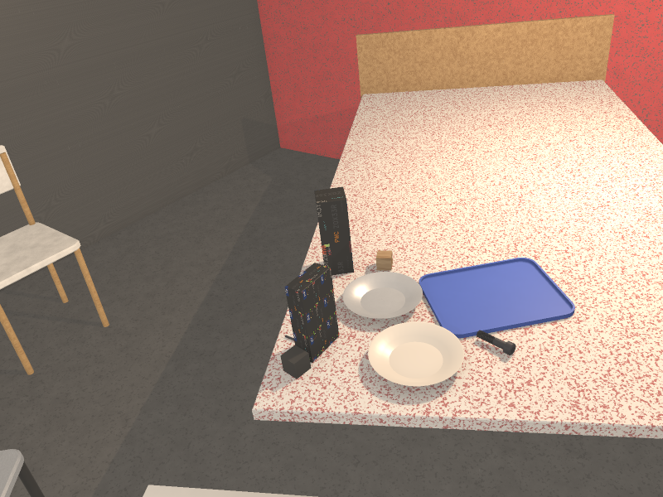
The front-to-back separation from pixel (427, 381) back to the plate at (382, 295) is 25.8 cm.
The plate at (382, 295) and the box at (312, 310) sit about 25.8 cm from each other.
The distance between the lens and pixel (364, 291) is 131.0 cm.
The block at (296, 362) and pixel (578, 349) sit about 54.1 cm from each other.
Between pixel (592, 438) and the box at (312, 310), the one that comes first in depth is the box at (312, 310).
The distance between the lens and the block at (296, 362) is 107.9 cm.
